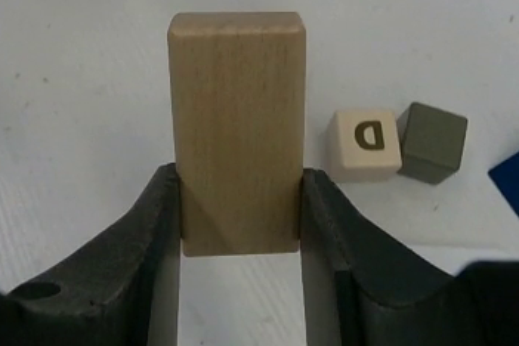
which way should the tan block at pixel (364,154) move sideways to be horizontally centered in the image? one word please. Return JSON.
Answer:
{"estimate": "left"}
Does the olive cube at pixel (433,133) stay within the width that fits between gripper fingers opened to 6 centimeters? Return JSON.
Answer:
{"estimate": true}
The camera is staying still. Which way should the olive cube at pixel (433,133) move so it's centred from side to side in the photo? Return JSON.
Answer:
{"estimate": "left"}
